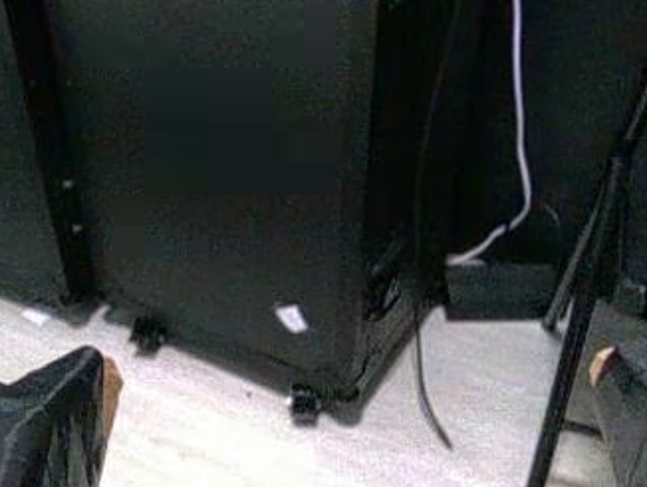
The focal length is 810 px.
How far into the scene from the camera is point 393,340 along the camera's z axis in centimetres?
116.0

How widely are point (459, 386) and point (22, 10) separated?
77.5 cm

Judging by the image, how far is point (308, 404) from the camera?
110.5 cm

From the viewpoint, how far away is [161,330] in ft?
3.936

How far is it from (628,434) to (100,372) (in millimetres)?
66

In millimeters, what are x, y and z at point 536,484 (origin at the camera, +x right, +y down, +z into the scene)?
(246, 278, 942)

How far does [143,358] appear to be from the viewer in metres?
1.205

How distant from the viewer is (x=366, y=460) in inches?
42.47

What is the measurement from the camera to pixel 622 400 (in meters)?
0.101

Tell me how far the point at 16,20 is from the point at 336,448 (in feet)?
2.219

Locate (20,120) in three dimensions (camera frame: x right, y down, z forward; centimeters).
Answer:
(-38.7, -15.7, 101.6)

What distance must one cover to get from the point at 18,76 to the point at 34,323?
0.438m

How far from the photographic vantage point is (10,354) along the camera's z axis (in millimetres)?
1193

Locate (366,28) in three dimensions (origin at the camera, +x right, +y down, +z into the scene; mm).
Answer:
(39, -201, 773)

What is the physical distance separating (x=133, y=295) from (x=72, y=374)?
1.114m

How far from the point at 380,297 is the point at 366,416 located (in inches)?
8.28

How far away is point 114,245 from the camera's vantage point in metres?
1.128

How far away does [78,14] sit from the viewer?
3.039 ft
